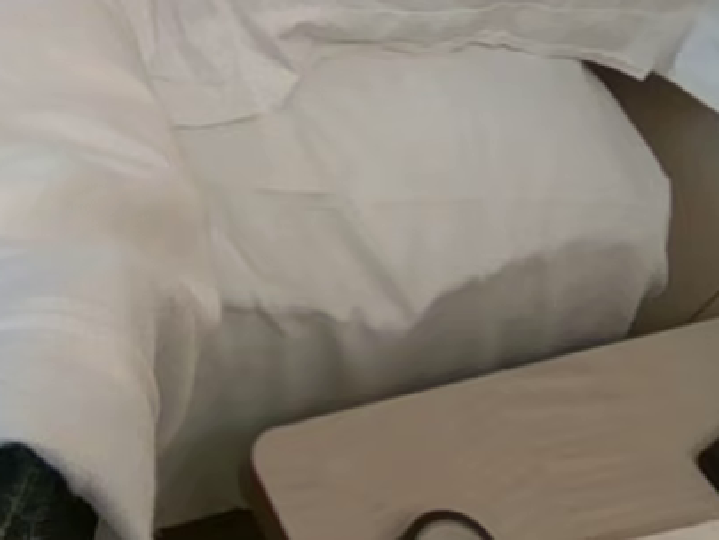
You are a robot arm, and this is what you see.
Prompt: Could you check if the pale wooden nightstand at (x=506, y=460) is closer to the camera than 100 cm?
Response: yes

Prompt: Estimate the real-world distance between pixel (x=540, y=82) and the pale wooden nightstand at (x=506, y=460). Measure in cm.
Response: roughly 25 cm

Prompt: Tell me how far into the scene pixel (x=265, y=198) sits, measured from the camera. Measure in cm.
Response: roughly 57 cm

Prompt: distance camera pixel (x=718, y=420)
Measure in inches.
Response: roughly 29 in

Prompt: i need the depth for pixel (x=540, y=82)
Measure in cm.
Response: roughly 72 cm

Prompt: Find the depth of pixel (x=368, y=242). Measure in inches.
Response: roughly 24 in

